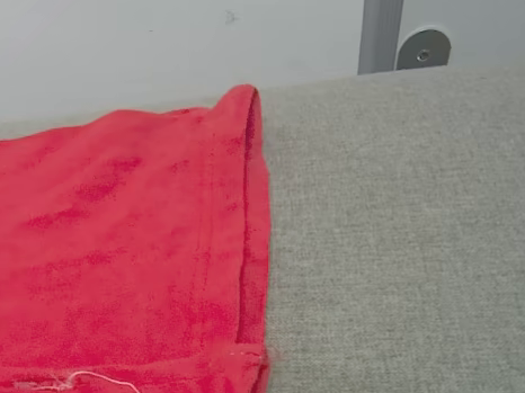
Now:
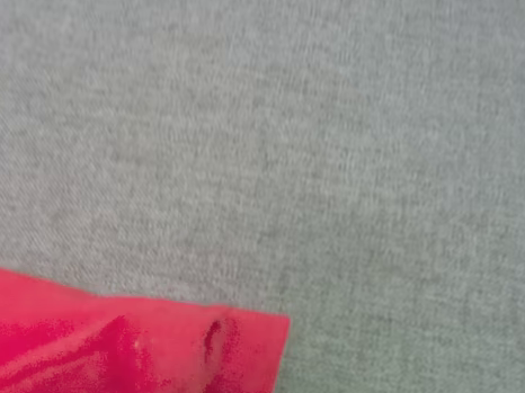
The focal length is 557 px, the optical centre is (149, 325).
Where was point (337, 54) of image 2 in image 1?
[300, 251]
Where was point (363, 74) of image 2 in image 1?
[325, 262]
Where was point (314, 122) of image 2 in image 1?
[295, 307]
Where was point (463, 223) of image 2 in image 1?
[440, 363]
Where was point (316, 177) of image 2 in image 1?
[306, 351]
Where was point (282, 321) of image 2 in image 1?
out of view
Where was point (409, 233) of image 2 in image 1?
[396, 381]
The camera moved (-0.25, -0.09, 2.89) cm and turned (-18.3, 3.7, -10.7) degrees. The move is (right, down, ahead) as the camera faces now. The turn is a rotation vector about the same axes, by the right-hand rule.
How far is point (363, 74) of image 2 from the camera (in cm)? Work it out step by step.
Same point in image 1: (325, 262)
Lens distortion: small
With the camera's turn undone = (325, 262) rotated by (18.3, -3.7, 10.7) degrees = (325, 107)
Parallax in x = 325 − 363 = -38 px
Pixels from centre = 325 − 149 = 176 px
Depth = (focal length × move right − pixels from centre × move ahead) / parallax = (557 × (-0.25) − 176 × 2.89) / (-38) = (-139.25 − 508.64) / (-38) = -647.89 / (-38) = 17.0 cm
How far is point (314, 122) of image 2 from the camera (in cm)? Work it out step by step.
Same point in image 1: (295, 307)
Lens distortion: small
With the camera's turn undone = (295, 307) rotated by (18.3, -3.7, 10.7) degrees = (282, 150)
Parallax in x = 282 − 314 = -32 px
Pixels from centre = 282 − 149 = 133 px
Depth = (focal length × move right − pixels from centre × move ahead) / parallax = (557 × (-0.25) − 133 × 2.89) / (-32) = (-139.25 − 384.37) / (-32) = -523.62 / (-32) = 16.4 cm
